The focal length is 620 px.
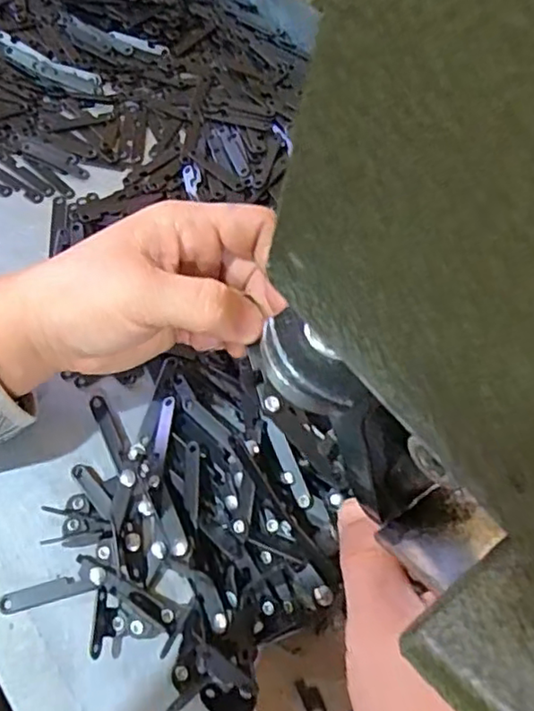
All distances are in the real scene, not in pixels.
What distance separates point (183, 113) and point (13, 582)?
32.3 centimetres

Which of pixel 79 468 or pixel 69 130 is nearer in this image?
pixel 79 468

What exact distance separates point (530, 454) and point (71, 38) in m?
0.491

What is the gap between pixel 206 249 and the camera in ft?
0.869

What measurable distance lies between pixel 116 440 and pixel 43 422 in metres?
0.042

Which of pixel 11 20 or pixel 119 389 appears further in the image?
pixel 11 20

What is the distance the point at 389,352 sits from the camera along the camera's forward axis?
0.089m

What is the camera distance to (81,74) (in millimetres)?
439

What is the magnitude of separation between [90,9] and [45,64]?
63 millimetres

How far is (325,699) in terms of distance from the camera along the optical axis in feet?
0.965

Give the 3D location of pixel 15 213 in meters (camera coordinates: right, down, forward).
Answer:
(-0.167, -0.095, 0.386)

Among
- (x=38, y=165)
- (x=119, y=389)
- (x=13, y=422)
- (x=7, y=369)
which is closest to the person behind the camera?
(x=7, y=369)

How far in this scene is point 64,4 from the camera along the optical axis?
1.500 feet

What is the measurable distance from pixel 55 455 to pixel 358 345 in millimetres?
265

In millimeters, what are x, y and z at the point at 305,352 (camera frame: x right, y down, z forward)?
(7, -1, 131)

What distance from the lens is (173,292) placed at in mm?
232

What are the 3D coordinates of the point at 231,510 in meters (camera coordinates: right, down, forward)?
(-0.020, 0.075, 0.310)

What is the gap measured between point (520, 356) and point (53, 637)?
281 millimetres

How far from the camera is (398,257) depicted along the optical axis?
0.075 metres

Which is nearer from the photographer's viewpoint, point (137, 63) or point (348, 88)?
point (348, 88)

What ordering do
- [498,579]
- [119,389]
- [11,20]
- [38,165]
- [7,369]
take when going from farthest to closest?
[11,20]
[38,165]
[119,389]
[7,369]
[498,579]

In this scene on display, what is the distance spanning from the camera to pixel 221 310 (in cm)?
23.7

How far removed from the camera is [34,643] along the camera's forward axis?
28.3 cm
